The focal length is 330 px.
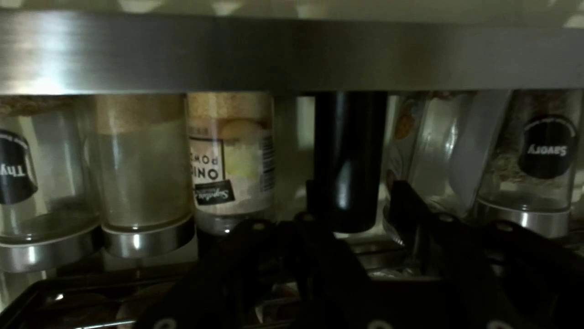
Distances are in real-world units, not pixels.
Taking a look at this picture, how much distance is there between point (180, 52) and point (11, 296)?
0.164 meters

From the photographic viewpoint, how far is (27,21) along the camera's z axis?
0.096 meters

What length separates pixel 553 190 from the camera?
0.550ft

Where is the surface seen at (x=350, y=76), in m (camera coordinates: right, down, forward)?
(0.020, -0.032, 0.122)

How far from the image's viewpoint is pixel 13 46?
0.097m

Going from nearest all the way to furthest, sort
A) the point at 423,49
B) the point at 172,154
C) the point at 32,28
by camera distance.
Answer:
1. the point at 32,28
2. the point at 423,49
3. the point at 172,154

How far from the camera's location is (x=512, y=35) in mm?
131

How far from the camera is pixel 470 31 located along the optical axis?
0.127m

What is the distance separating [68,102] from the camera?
0.150 m

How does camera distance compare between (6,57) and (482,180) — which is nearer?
(6,57)

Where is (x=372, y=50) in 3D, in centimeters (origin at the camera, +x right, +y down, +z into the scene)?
(2.8, -4.2, 12.1)

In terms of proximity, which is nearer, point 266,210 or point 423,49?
point 423,49

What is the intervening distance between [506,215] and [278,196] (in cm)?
12.5

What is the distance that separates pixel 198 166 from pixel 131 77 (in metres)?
0.061

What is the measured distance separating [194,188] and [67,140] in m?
0.060

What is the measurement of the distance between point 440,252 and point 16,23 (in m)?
0.141

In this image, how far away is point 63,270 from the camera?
18.9cm

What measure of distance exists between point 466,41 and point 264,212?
4.56 inches

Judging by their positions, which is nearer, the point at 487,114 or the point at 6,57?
the point at 6,57

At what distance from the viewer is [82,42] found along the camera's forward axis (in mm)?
101

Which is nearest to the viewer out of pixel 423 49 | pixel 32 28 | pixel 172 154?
pixel 32 28

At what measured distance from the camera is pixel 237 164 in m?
0.157

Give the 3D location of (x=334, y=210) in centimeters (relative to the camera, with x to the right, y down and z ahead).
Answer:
(2.1, 2.3, 17.3)
